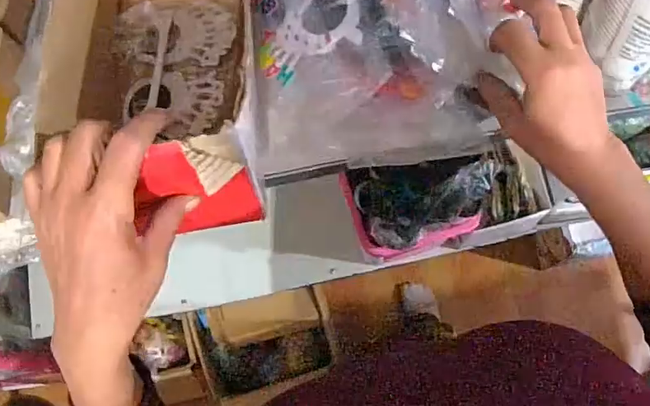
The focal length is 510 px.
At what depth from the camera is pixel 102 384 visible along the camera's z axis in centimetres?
26.9

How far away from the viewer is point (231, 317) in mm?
1018

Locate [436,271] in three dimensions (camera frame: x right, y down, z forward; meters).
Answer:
(0.314, 0.190, 1.393)

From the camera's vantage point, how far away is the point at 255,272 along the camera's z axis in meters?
0.880

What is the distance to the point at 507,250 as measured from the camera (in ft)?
4.354

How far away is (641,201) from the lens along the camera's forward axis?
313mm

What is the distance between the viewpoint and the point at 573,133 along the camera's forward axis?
0.988 feet

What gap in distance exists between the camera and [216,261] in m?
0.885

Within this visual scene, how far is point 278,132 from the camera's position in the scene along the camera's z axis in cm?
40.2

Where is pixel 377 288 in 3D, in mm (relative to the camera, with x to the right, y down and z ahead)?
(147, 239, 1392)

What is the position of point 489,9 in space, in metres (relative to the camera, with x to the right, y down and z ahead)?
(0.117, -0.139, 0.331)

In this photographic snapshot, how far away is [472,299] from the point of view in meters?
1.418
